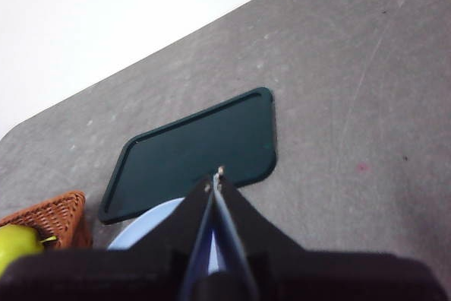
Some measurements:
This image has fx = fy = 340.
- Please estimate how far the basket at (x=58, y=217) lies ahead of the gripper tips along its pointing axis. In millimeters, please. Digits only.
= 282
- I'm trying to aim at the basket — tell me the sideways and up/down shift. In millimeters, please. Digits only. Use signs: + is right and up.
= (-210, -222)
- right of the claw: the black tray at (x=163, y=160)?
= nope
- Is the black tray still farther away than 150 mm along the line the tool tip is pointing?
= yep
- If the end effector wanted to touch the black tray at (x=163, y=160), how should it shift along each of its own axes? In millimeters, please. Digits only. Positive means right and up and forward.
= (-72, -161, 327)
